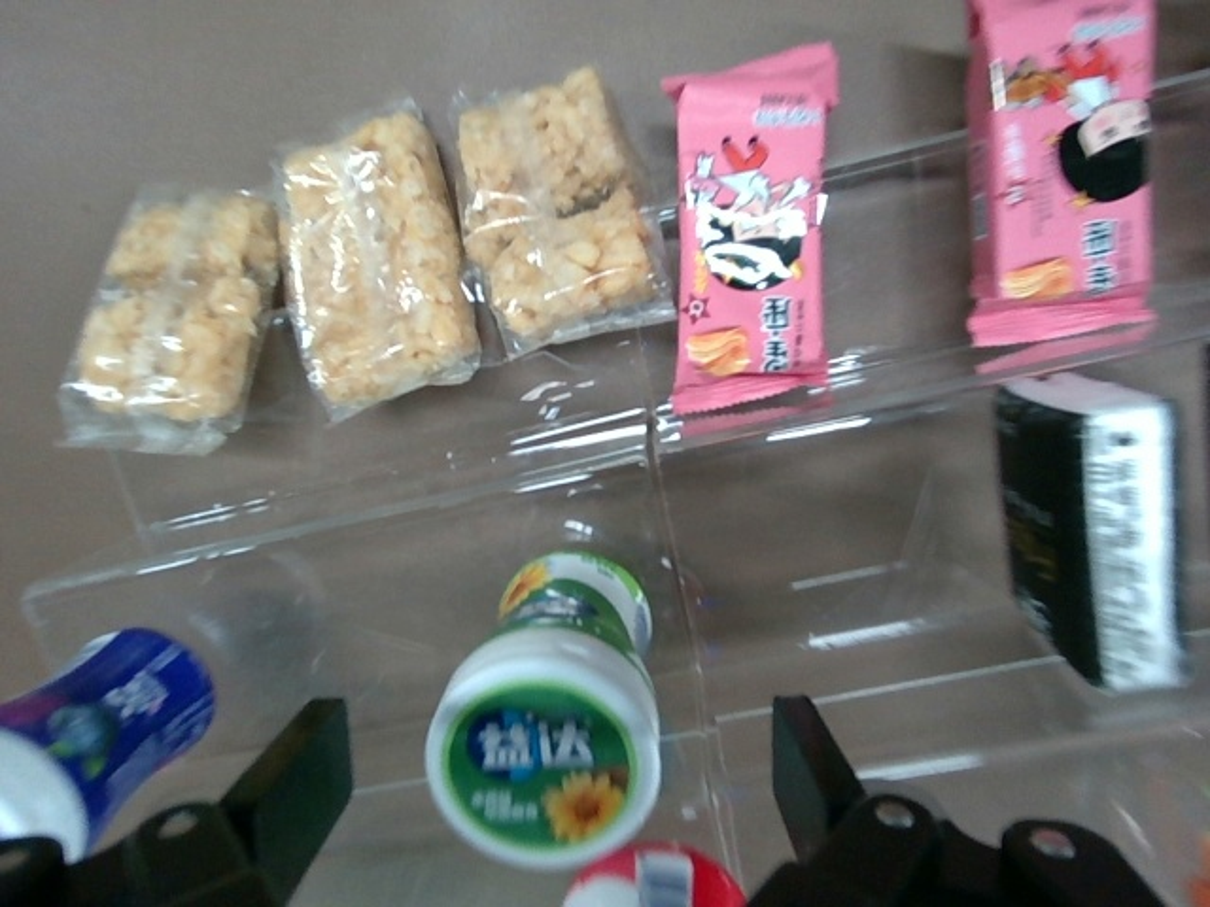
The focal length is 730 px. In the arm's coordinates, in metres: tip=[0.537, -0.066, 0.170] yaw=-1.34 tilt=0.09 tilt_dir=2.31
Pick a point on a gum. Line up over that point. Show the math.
Gum: at (545, 737)
Going straight down, the gripper lands at: (573, 683)
Gap right in the picture ≈ -0.007 m
Gap up in the picture ≈ -0.013 m
Picture right, in the arm's axes = (cos(yaw), sin(yaw)) = (cos(-1.34), sin(-1.34)) = (0.229, -0.973)
Picture up, in the arm's axes = (-sin(yaw), cos(yaw)) = (0.973, 0.229)
Move = gap right * picture right + gap up * picture up = -0.007 * (0.229, -0.973) + (-0.013) * (0.973, 0.229) = (-0.014, 0.004) m
New position = tip + move = (0.537, -0.066) + (-0.014, 0.004) = (0.523, -0.062) m
Distance to move = sqrt((-0.014)^2 + 0.004^2) = 0.015 m
Already lined up (within 0.02 m)? 0.015 < 0.02, so yes
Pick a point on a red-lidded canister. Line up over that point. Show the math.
Red-lidded canister: at (653, 879)
Going straight down, the gripper lands at: (573, 683)
Gap right in the picture ≈ 0.017 m
Gap up in the picture ≈ -0.055 m
Picture right, in the arm's axes = (cos(yaw), sin(yaw)) = (cos(-1.34), sin(-1.34)) = (0.229, -0.973)
Picture up, in the arm's axes = (-sin(yaw), cos(yaw)) = (0.973, 0.229)
Move = gap right * picture right + gap up * picture up = 0.017 * (0.229, -0.973) + (-0.055) * (0.973, 0.229) = (-0.050, -0.029) m
New position = tip + move = (0.537, -0.066) + (-0.050, -0.029) = (0.487, -0.095) m
Distance to move = sqrt((-0.050)^2 + (-0.029)^2) = 0.058 m
Already lined up (within 0.02 m)? 0.058 >= 0.02, so no
